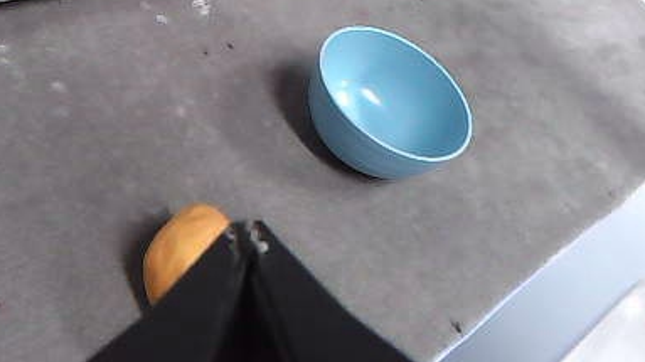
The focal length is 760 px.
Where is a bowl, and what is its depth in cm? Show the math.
Location: (388, 103)
Edges: (346, 27), (419, 172)
Span in pixels = √((419 - 346)² + (172 - 27)²) = 162 px
Actual span ≈ 11.7 cm
Depth = focal length · actual span / span in pixels = 760 · 11.7 / 162 = 54.9 cm
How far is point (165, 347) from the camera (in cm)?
8.8
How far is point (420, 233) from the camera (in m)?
0.527
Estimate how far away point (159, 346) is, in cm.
8.8
